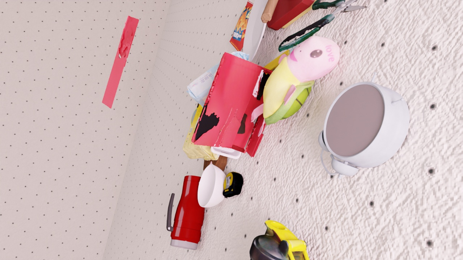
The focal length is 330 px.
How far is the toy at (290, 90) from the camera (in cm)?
66.0
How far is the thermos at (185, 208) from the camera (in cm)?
95.6
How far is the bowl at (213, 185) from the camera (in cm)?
89.3
